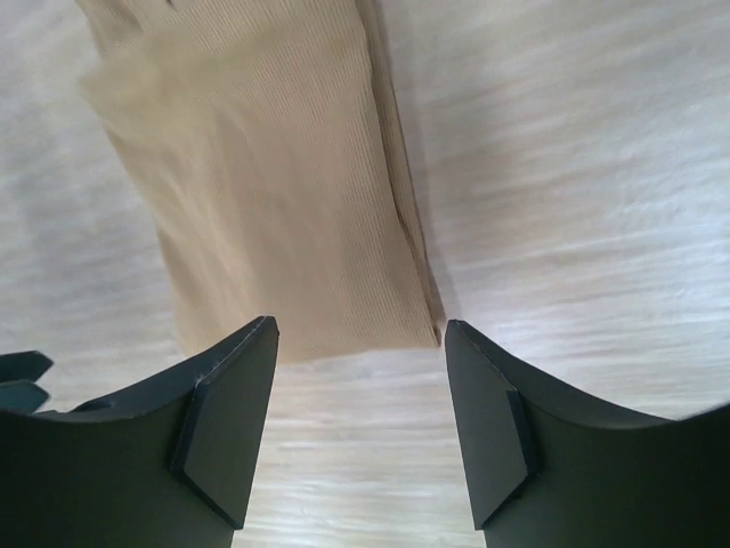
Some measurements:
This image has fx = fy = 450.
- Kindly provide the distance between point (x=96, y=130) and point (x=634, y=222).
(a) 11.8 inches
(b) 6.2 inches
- a
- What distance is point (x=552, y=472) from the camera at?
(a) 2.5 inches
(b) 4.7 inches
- a
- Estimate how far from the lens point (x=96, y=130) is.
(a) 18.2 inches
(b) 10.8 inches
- b
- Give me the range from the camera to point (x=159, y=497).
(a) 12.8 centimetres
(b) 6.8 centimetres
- b
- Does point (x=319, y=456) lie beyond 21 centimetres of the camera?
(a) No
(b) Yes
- b
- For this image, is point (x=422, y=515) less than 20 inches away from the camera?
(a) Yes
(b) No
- a
